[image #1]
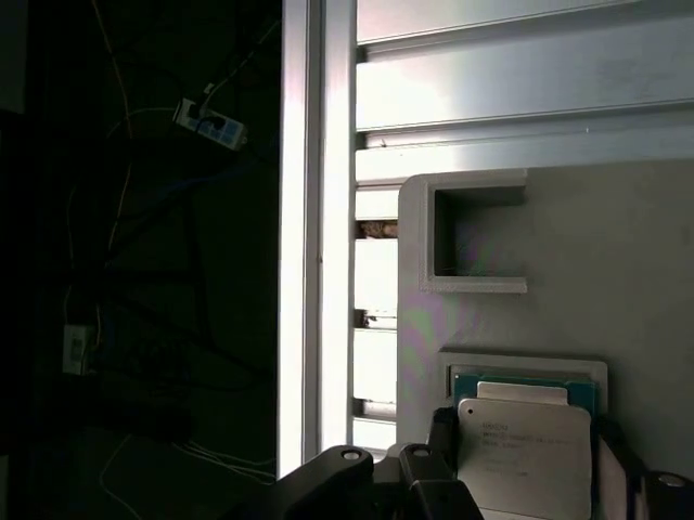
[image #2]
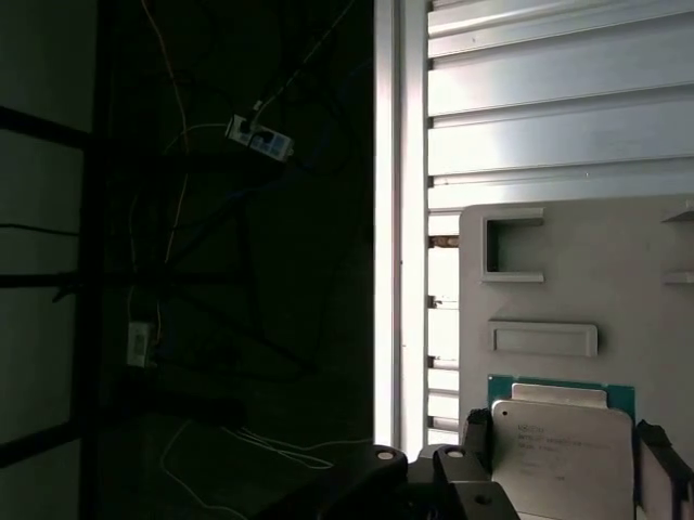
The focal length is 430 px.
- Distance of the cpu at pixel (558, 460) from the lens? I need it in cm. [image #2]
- 11.8 centimeters
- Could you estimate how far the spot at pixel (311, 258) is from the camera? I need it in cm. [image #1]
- 14.3 centimeters
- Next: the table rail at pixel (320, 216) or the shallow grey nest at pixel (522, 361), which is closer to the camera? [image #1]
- the shallow grey nest
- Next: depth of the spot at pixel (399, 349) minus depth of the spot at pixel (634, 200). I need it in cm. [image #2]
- 5.5 centimeters
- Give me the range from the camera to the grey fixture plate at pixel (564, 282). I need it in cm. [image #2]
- 18.9 centimeters
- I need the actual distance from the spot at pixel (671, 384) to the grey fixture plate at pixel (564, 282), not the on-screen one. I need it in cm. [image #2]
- 5.8 centimeters
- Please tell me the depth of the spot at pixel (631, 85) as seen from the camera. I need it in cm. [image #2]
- 19.8 centimeters
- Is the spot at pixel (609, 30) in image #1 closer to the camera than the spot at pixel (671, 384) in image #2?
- yes
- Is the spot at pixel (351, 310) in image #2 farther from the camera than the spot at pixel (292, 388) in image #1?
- yes
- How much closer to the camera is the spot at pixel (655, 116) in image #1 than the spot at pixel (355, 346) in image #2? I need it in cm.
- 94.2 centimeters
